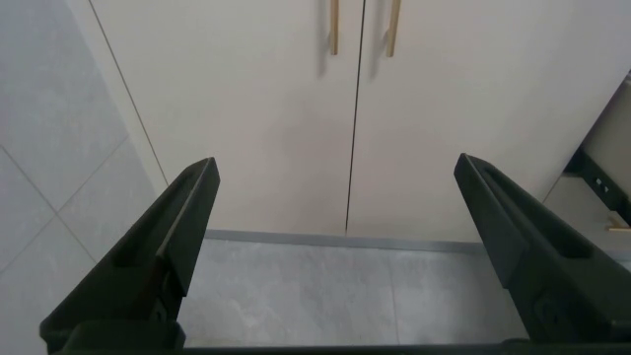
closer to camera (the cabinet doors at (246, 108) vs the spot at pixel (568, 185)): cabinet doors at (246, 108)
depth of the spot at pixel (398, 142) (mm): 587
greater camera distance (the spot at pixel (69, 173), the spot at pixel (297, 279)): spot at pixel (297, 279)
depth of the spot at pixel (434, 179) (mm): 642
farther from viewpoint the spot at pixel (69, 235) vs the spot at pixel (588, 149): spot at pixel (588, 149)
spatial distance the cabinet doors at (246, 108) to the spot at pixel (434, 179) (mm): 387
